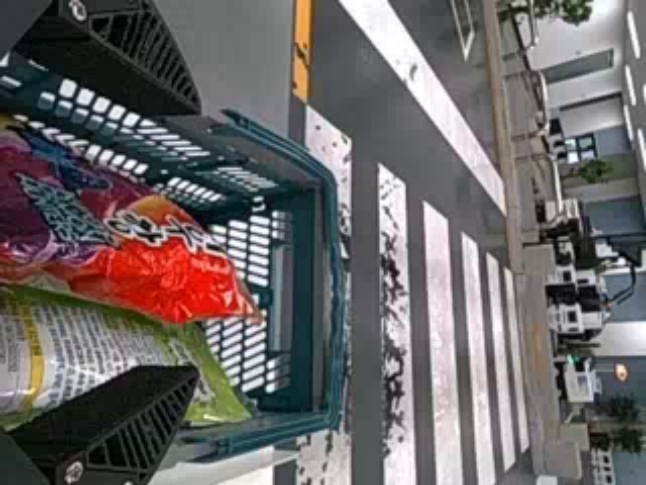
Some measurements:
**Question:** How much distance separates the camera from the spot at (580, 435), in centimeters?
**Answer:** The spot at (580, 435) sits about 651.9 cm away.

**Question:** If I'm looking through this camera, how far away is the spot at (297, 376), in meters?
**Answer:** That's 0.337 m.

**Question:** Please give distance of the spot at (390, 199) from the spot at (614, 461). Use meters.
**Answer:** My estimate is 12.432 m.

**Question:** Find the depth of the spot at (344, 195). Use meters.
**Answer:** Maybe 2.204 m.

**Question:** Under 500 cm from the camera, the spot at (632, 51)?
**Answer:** no

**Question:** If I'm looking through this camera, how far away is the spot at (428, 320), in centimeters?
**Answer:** Depth: 296.6 cm.

